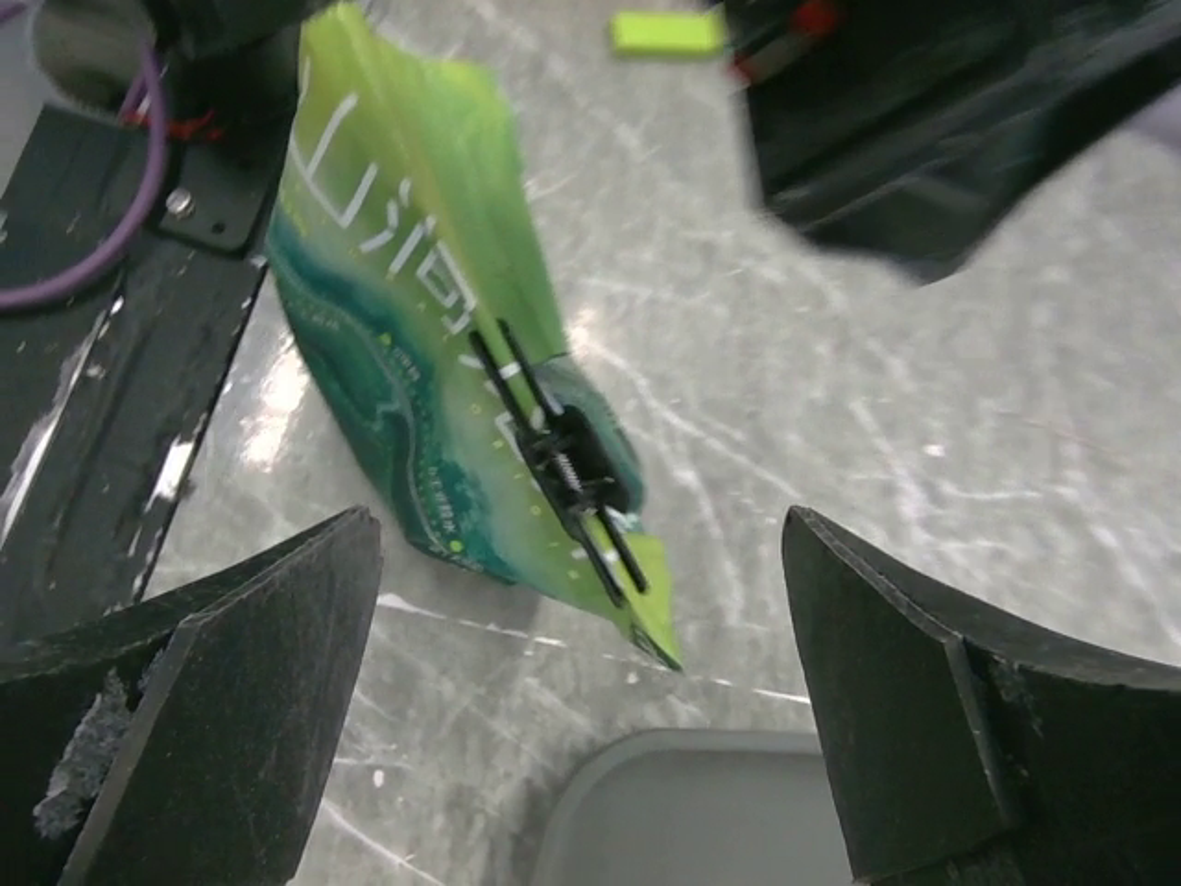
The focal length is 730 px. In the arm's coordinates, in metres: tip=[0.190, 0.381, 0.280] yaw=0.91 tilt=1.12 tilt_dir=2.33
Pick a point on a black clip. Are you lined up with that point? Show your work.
Black clip: pixel (572, 471)
Spot straight below the gripper: (489, 564)
Offset right in the picture ≈ 0.014 m
Offset up in the picture ≈ 0.023 m
Picture right, in the arm's axes = (cos(yaw), sin(yaw)) = (cos(0.91), sin(0.91)) = (0.614, 0.790)
Picture up, in the arm's axes = (-sin(yaw), cos(yaw)) = (-0.790, 0.614)
Move = offset right × picture right + offset up × picture up = 0.014 × (0.614, 0.790) + 0.023 × (-0.790, 0.614) = (-0.010, 0.025) m
Target = tip + move = (0.190, 0.381) + (-0.010, 0.025) = (0.180, 0.406) m
Distance to move = √((-0.010)² + 0.025²) = 0.027 m
Lined up (within 0.02 m)? 0.027 ≥ 0.02, so no
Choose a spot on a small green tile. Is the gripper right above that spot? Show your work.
Small green tile: pixel (668, 32)
Spot straight below the gripper: (489, 564)
Offset right in the picture ≈ 0.119 m
Offset up in the picture ≈ 0.357 m
Picture right, in the arm's axes = (cos(yaw), sin(yaw)) = (cos(0.91), sin(0.91)) = (0.614, 0.790)
Picture up, in the arm's axes = (-sin(yaw), cos(yaw)) = (-0.790, 0.614)
Move = offset right × picture right + offset up × picture up = 0.119 × (0.614, 0.790) + 0.357 × (-0.790, 0.614) = (-0.209, 0.313) m
Target = tip + move = (0.190, 0.381) + (-0.209, 0.313) = (-0.019, 0.694) m
Distance to move = √((-0.209)² + 0.313²) = 0.376 m
Lined up (within 0.02 m)? 0.376 ≥ 0.02, so no
